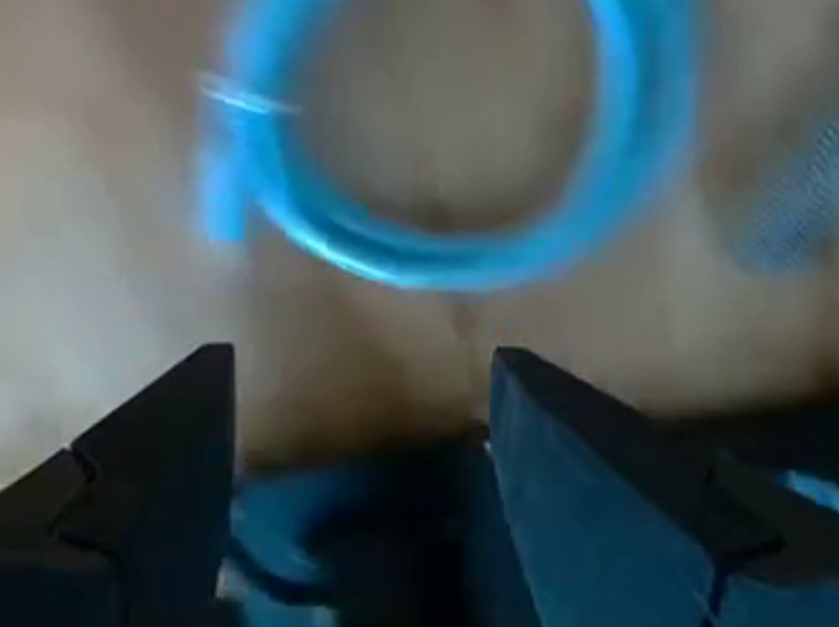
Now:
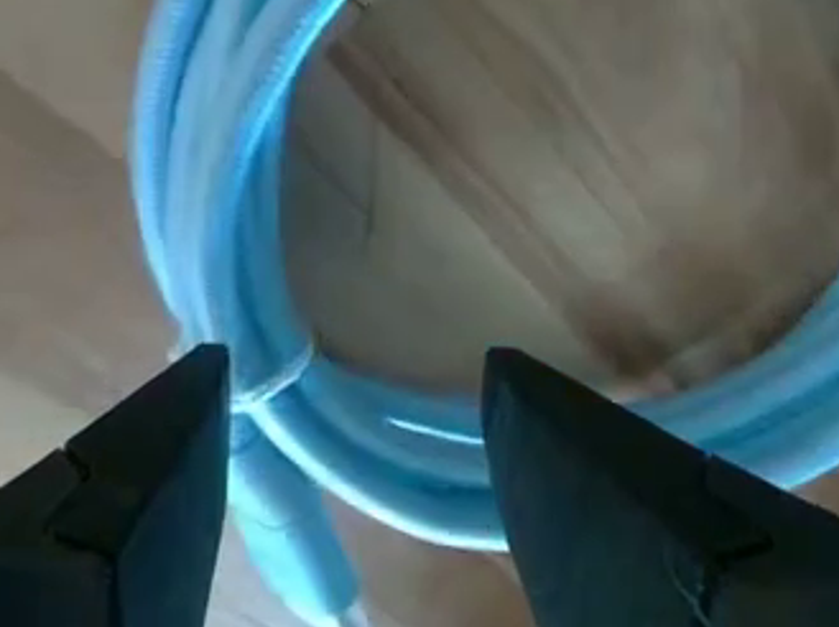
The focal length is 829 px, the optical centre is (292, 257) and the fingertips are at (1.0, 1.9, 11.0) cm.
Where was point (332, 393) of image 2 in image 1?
[297, 144]
